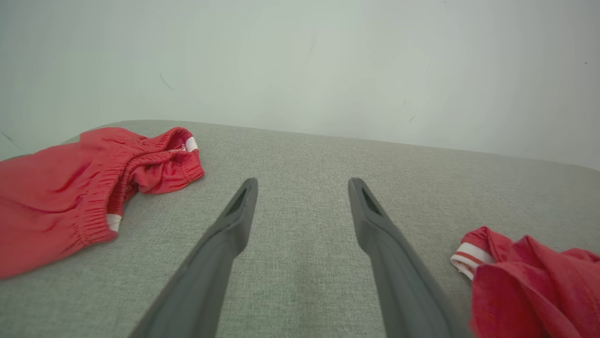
Q1. Say the depth of point (61, 224).
a) 4 centimetres b) 8 centimetres c) 15 centimetres
A1. c) 15 centimetres

Q2. What distance is point (266, 19) from the camera at?
a) 77 centimetres b) 43 centimetres c) 139 centimetres d) 250 centimetres
A2. b) 43 centimetres

Q3. What's the range from the camera to point (96, 134)?
a) 34 centimetres b) 21 centimetres c) 12 centimetres d) 8 centimetres
A3. b) 21 centimetres

